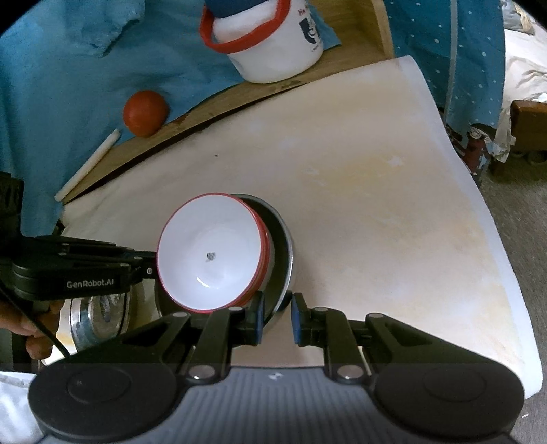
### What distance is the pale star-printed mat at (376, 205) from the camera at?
8.3 in

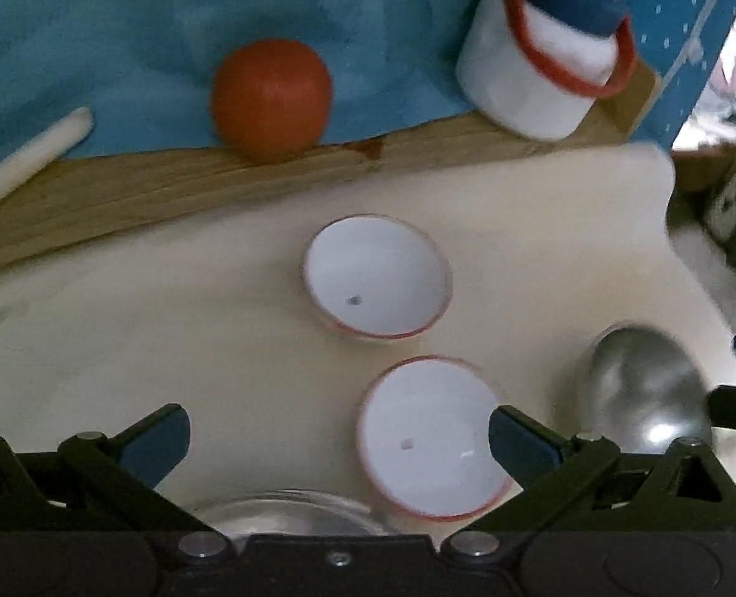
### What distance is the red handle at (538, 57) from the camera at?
10.0 in

